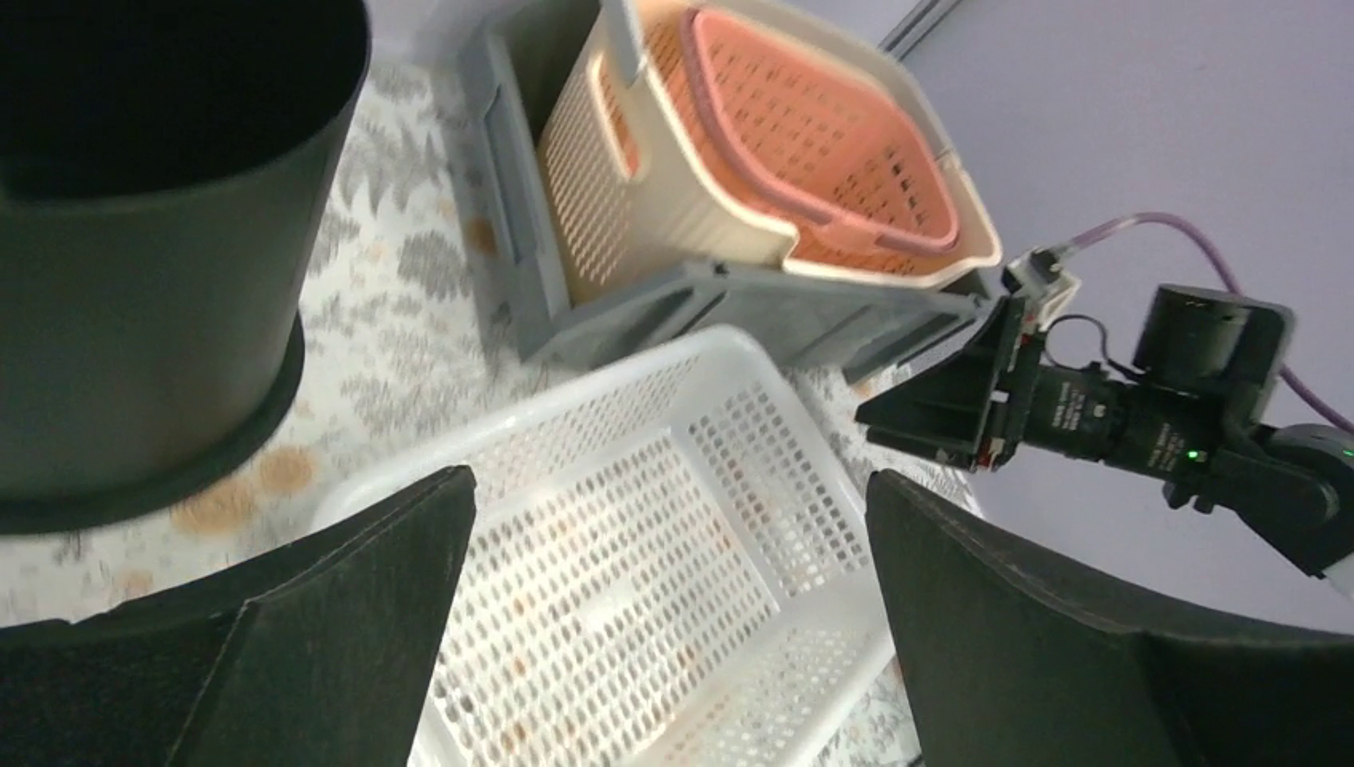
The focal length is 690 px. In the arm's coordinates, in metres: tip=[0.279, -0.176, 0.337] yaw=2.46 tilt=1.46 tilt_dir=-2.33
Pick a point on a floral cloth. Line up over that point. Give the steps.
Floral cloth: at (411, 358)
Going straight down, the gripper lands at: (355, 689)
Error right in the picture ≈ -0.015 m (as if seen from straight overhead; perspective puts the point's pixel right of the landing spot)
Error up in the picture ≈ 0.217 m
Picture right, in the arm's axes = (cos(yaw), sin(yaw)) = (cos(2.46), sin(2.46)) = (-0.777, 0.630)
Picture up, in the arm's axes = (-sin(yaw), cos(yaw)) = (-0.630, -0.777)
Move = error right × picture right + error up × picture up = -0.015 × (-0.777, 0.630) + 0.217 × (-0.630, -0.777) = (-0.125, -0.178) m
Goal = tip + move = (0.279, -0.176) + (-0.125, -0.178) = (0.154, -0.354) m
Distance to move = √((-0.125)² + (-0.178)²) = 0.218 m
Lined up to begin with (within 0.02 m)? 0.218 ≥ 0.02, so no
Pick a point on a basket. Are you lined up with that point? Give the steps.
Basket: at (665, 638)
Going straight down, the gripper lands at: (355, 689)
Error right in the picture ≈ 0.203 m
Error up in the picture ≈ 0.054 m
Picture right, in the arm's axes = (cos(yaw), sin(yaw)) = (cos(2.46), sin(2.46)) = (-0.777, 0.630)
Picture up, in the arm's axes = (-sin(yaw), cos(yaw)) = (-0.630, -0.777)
Move = error right × picture right + error up × picture up = 0.203 × (-0.777, 0.630) + 0.054 × (-0.630, -0.777) = (-0.192, 0.086) m
Goal = tip + move = (0.279, -0.176) + (-0.192, 0.086) = (0.087, -0.090) m
Distance to move = √((-0.192)² + 0.086²) = 0.210 m
Lined up (within 0.02 m)? 0.210 ≥ 0.02, so no
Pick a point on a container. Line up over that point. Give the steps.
Container: at (176, 103)
Going straight down, the gripper lands at: (355, 689)
Error right in the picture ≈ -0.170 m
Error up in the picture ≈ 0.241 m
Picture right, in the arm's axes = (cos(yaw), sin(yaw)) = (cos(2.46), sin(2.46)) = (-0.777, 0.630)
Picture up, in the arm's axes = (-sin(yaw), cos(yaw)) = (-0.630, -0.777)
Move = error right × picture right + error up × picture up = -0.170 × (-0.777, 0.630) + 0.241 × (-0.630, -0.777) = (-0.020, -0.294) m
Goal = tip + move = (0.279, -0.176) + (-0.020, -0.294) = (0.259, -0.470) m
Distance to move = √((-0.020)² + (-0.294)²) = 0.295 m
Lined up to begin with (within 0.02 m)? 0.295 ≥ 0.02, so no
